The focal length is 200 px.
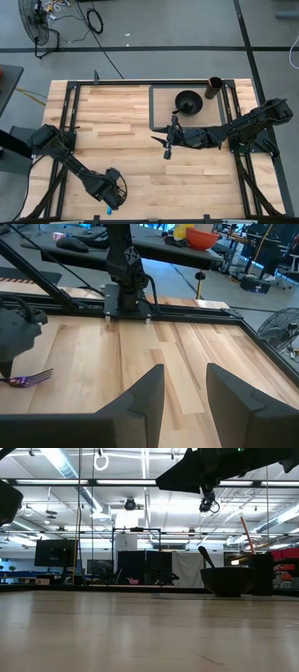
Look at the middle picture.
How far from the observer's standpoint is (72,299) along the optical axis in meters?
0.529

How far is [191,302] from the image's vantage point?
711mm

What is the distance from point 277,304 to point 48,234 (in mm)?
3668

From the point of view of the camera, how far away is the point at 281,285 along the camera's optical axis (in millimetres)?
4386

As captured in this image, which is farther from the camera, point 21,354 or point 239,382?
point 21,354

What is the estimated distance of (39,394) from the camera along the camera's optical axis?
0.329 metres

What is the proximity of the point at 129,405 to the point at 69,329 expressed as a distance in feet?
1.514

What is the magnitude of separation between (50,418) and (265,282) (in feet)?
14.836

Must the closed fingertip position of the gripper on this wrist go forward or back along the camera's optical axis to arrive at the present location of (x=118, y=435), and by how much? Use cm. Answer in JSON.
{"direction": "back", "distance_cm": 7.1}

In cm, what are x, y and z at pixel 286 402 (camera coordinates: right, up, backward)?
(28.0, -13.5, -38.4)

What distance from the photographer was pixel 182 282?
138.94 inches

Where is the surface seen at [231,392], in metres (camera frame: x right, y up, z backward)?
(0.030, -0.021, -0.071)

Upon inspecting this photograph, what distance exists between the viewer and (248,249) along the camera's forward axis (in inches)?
166.12

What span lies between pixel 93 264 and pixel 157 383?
2.674 feet

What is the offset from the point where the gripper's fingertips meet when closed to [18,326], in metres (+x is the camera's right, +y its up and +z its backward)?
(-0.186, 0.032, -0.164)

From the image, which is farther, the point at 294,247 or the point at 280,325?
the point at 294,247

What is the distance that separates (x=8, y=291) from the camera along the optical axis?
1.835ft

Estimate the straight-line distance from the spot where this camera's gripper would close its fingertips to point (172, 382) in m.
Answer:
0.291

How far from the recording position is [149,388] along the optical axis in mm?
75

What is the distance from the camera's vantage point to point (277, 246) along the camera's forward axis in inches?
147.12

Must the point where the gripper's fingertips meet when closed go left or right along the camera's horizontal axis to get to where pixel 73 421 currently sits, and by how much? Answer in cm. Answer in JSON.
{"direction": "left", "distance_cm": 3.3}

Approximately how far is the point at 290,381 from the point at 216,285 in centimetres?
355.7

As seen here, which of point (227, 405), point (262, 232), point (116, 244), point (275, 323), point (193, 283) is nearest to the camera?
point (227, 405)

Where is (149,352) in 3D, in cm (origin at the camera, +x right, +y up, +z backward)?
(0.2, -3.6, -46.0)

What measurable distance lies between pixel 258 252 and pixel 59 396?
4592mm

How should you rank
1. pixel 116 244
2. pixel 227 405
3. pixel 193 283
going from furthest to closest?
1. pixel 193 283
2. pixel 116 244
3. pixel 227 405

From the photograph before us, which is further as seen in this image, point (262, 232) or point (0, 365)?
point (262, 232)
